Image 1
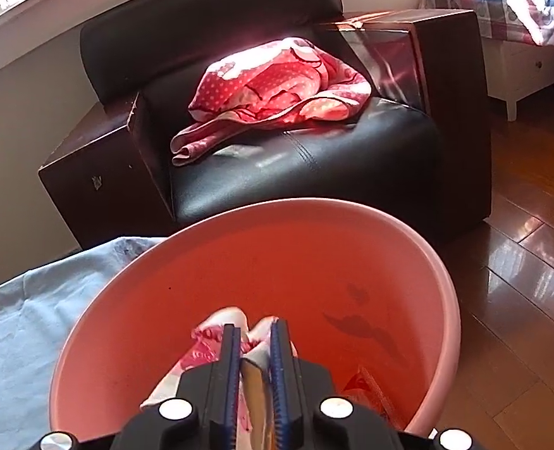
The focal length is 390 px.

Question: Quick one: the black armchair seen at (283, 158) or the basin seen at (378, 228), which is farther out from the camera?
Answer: the black armchair

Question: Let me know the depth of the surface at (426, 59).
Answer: 670 mm

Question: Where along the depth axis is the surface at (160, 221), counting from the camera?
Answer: 666 mm

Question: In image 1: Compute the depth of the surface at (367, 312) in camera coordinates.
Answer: 282 mm

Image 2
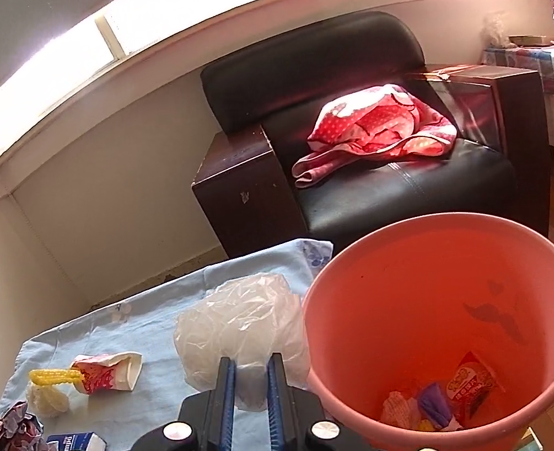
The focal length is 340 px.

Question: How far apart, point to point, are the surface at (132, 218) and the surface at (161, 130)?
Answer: 408 mm

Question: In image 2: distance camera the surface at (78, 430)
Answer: 275 mm

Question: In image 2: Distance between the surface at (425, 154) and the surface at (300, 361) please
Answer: 825 mm

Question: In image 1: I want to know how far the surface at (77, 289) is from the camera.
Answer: 327 mm

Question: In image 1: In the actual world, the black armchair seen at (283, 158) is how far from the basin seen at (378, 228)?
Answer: 539 mm

